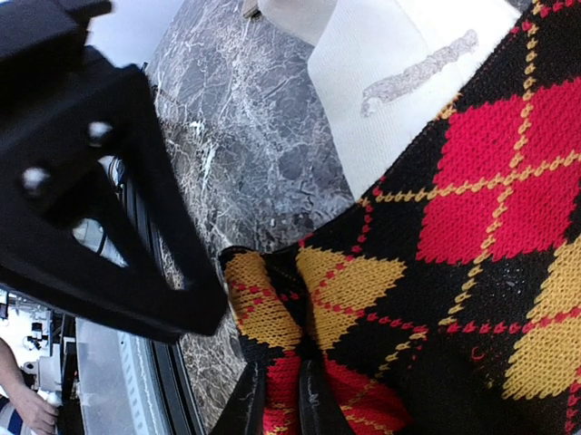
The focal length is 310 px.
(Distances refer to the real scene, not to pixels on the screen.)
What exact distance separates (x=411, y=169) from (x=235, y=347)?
10.9 centimetres

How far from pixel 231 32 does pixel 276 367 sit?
0.779 feet

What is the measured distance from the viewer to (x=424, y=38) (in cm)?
8.4

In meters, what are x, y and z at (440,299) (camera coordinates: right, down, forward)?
(0.037, 0.019, 0.064)

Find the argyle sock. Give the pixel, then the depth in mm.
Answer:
(454, 227), 61 mm

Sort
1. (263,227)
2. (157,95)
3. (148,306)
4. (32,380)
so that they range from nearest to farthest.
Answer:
(148,306) → (263,227) → (157,95) → (32,380)

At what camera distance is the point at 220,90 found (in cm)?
20.3

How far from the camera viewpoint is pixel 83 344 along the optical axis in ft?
1.46

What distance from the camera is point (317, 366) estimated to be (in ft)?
0.26

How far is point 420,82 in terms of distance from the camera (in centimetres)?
8.6

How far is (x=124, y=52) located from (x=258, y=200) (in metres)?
0.57

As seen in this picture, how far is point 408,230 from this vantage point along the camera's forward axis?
7.1 cm

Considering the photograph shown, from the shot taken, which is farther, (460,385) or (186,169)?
(186,169)

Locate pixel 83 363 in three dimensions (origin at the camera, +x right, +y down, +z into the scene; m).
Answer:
(-0.359, 0.264, 0.441)

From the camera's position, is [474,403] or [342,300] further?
[342,300]

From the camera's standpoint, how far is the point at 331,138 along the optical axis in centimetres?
11.6

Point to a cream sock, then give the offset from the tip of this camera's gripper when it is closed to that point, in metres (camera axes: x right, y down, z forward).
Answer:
(381, 63), offset (0.035, -0.106, 0.003)

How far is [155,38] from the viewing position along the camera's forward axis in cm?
51.4
